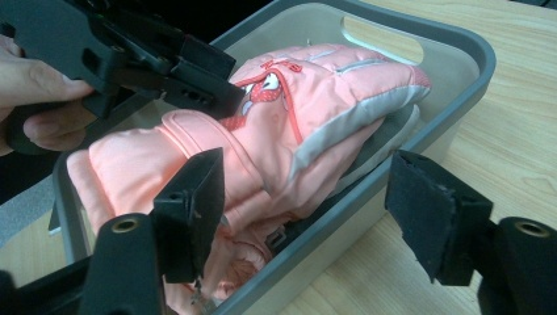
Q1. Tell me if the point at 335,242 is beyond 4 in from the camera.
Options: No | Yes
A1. Yes

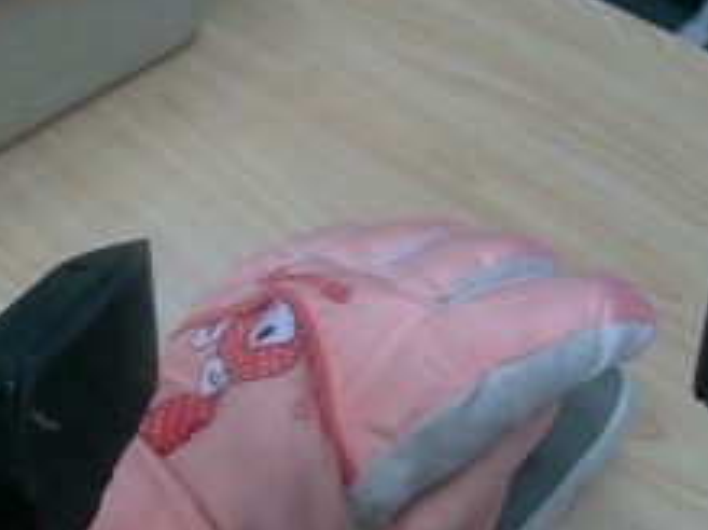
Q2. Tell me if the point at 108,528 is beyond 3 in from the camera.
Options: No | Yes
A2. Yes

